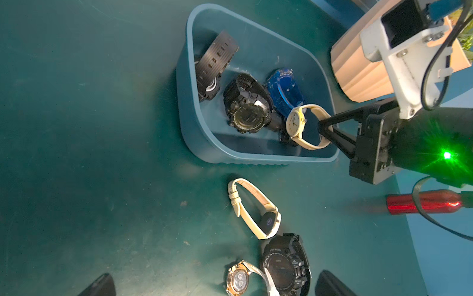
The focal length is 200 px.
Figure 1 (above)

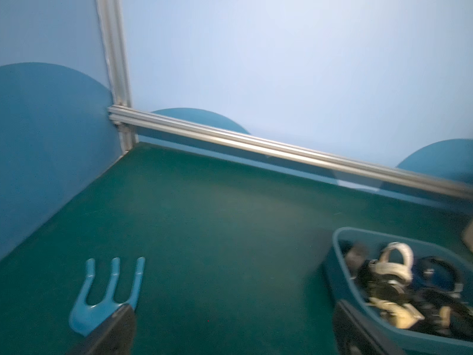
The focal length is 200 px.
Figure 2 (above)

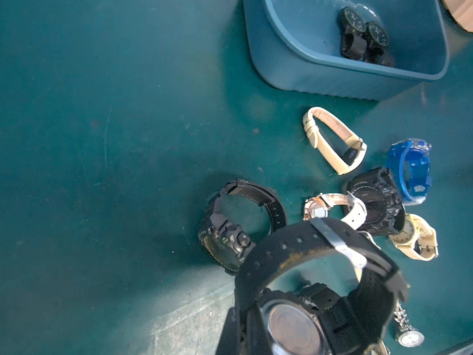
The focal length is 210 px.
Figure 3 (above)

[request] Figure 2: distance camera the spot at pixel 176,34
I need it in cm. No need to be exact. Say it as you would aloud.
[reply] forty-six centimetres
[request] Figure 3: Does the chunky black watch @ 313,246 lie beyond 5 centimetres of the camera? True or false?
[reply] true
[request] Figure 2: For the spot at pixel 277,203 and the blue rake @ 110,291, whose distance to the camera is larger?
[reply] the spot at pixel 277,203
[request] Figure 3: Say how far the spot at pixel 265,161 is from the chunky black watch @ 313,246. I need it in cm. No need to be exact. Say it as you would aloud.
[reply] fourteen centimetres
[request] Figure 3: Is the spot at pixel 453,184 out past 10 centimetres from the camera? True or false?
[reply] true
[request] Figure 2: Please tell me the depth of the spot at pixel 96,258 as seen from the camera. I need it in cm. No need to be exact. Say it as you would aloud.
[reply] twenty-eight centimetres
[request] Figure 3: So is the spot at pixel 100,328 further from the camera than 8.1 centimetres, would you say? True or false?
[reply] true
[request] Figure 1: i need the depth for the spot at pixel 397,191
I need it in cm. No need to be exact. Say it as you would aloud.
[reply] fifty-eight centimetres
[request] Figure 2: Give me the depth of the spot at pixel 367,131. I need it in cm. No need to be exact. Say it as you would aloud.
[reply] fifty-two centimetres
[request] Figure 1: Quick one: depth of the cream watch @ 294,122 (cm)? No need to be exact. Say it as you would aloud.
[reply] twenty-seven centimetres
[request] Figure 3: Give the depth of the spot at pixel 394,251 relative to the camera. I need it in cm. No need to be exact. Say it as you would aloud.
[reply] twenty-six centimetres
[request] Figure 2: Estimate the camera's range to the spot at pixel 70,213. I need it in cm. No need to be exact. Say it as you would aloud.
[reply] thirty-three centimetres
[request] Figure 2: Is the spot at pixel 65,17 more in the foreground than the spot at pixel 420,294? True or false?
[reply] false
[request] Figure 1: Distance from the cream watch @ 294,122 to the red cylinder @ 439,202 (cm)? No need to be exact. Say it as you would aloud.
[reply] forty-two centimetres
